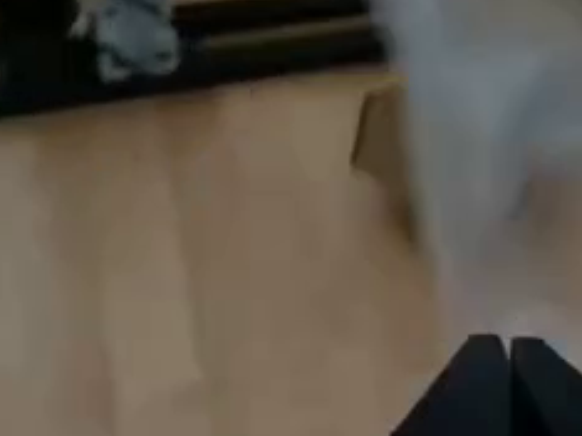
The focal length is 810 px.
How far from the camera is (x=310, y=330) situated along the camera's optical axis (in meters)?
0.449

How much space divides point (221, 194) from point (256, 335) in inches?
4.22

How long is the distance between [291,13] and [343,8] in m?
0.039

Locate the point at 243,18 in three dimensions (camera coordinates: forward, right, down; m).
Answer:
(0.602, -0.032, -0.145)

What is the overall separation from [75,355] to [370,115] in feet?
0.673

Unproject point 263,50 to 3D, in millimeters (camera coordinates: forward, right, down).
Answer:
(583, -17, -118)

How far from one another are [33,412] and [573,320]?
0.293 m

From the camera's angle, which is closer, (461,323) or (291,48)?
(461,323)

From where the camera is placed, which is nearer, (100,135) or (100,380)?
(100,380)

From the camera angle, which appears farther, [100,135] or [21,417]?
[100,135]

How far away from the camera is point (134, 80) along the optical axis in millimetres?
566

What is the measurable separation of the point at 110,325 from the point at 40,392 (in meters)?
0.049

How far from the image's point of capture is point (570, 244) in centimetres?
47.6

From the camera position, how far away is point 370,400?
0.419 m

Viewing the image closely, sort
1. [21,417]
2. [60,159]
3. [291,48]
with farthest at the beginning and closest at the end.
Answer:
[291,48], [60,159], [21,417]

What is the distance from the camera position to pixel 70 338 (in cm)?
45.5

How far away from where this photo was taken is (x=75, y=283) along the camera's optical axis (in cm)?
47.8

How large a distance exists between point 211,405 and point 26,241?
0.160m

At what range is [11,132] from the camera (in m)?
0.560

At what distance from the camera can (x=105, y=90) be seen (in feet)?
1.863

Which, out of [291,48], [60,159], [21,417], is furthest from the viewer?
[291,48]

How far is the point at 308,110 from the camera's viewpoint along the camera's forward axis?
1.845 feet

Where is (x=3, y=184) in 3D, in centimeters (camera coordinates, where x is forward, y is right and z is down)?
(53.1, -17.5, -2.0)
